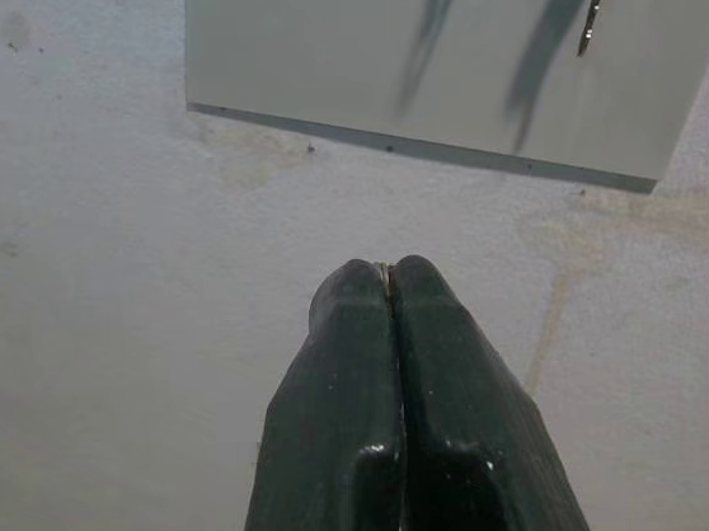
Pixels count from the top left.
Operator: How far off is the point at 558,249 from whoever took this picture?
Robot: Somewhere near 314 millimeters.
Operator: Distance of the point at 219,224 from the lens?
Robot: It's roughly 371 millimeters from the lens.
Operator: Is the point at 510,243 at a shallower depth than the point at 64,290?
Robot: Yes.
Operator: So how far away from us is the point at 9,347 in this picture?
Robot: 493 millimeters, roughly.
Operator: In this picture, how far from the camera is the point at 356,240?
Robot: The point at 356,240 sits about 347 millimeters away.
